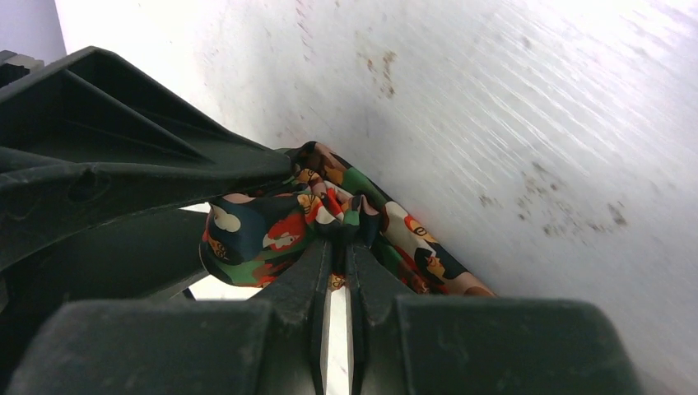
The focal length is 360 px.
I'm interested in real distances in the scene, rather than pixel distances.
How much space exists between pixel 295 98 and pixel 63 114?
0.086m

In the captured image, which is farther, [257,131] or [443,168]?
[257,131]

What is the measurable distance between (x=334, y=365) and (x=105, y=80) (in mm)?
183

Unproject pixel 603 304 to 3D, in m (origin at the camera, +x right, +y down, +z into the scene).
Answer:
(0.069, 0.029, 0.094)

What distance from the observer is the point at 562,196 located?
0.307 ft

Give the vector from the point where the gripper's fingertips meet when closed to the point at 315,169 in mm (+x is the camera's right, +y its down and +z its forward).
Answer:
(-10, -30, 8)

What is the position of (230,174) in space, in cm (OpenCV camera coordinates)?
(-3.9, -0.8, 12.0)

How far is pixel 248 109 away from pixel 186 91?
0.082 m

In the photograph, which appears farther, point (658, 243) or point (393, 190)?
point (393, 190)

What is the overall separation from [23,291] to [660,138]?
18.2 cm

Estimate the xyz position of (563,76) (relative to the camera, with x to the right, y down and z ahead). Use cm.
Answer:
(5.2, -2.9, 8.5)

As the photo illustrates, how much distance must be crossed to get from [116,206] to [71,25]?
505mm

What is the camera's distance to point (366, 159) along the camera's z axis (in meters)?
0.141

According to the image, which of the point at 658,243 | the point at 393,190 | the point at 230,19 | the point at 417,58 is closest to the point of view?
the point at 658,243

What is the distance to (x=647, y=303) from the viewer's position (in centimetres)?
8.7

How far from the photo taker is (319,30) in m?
0.138

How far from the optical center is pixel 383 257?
13.8 centimetres

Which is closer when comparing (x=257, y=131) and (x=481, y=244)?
(x=481, y=244)

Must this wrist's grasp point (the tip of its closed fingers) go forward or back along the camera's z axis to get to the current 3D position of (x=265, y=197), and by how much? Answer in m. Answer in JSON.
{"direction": "back", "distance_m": 0.019}

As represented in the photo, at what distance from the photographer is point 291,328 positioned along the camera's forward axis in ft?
0.148

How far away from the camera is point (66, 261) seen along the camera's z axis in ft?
0.416

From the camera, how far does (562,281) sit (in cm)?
10.0

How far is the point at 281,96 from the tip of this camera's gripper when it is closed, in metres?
0.074

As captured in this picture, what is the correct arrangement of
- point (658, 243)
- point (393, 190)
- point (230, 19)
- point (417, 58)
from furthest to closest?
point (230, 19) → point (393, 190) → point (417, 58) → point (658, 243)

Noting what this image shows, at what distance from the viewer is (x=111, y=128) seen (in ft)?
0.366

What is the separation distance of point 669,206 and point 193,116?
0.144 meters

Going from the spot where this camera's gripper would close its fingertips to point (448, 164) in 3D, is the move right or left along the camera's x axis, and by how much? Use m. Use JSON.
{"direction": "right", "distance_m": 0.036}
